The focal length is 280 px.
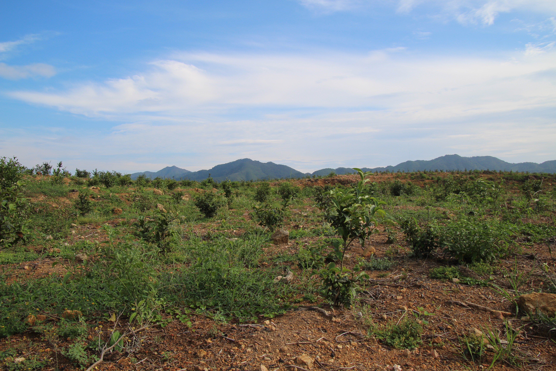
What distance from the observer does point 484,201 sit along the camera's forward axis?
256 inches

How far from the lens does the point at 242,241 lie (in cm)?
452

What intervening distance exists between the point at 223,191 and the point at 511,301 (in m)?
11.3

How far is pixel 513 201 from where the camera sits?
6.75 m

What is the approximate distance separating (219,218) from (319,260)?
16.6 ft

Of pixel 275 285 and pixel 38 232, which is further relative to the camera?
pixel 38 232

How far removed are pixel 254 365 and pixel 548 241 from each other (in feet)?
17.0

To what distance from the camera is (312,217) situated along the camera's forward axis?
8.41 metres

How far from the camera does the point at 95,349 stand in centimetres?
230

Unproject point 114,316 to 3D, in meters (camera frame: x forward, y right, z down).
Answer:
(2.56, -1.52, 1.21)

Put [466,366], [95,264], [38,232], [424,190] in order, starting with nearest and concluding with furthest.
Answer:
[466,366] → [95,264] → [38,232] → [424,190]

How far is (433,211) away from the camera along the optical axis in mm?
8328

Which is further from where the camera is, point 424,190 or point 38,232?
point 424,190

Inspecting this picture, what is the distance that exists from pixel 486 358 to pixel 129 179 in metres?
17.7

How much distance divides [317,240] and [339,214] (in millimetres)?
2736

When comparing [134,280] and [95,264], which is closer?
[134,280]

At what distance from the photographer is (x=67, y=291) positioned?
2.92m

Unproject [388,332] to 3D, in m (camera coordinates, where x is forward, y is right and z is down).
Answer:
(2.58, 1.04, 1.37)

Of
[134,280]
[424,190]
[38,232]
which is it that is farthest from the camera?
[424,190]

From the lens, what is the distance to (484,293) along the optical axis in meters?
3.26

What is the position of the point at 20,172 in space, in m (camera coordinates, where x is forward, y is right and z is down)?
(6.62, -6.19, -0.31)

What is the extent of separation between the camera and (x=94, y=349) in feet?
7.57

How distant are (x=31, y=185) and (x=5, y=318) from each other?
451 inches
